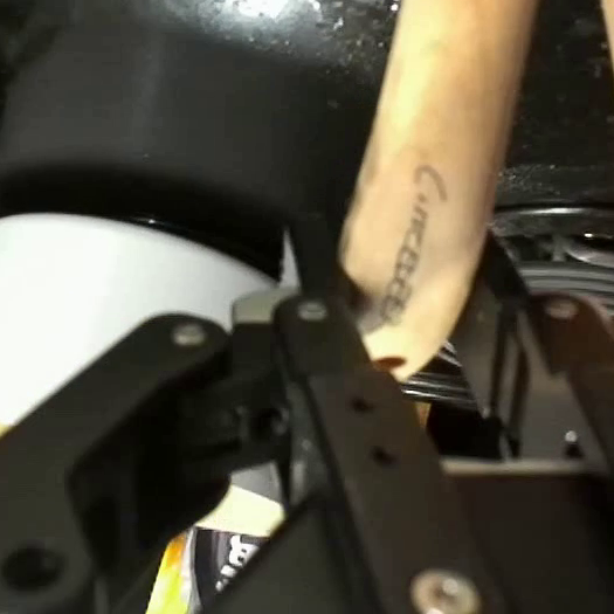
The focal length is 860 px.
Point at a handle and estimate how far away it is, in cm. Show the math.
Pixel: (433, 159)
Edge pixels: (391, 52), (519, 80)
Size in pixels = √((519 - 391)² + (80 - 52)²) = 131 px
Actual size ≈ 2.0 cm
Distance from the camera = focal length × actual size / size in pixels = 860 × 2.0 / 131 = 13.1 cm
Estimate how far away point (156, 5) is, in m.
0.29
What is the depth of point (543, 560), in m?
0.08
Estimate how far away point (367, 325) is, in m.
0.15
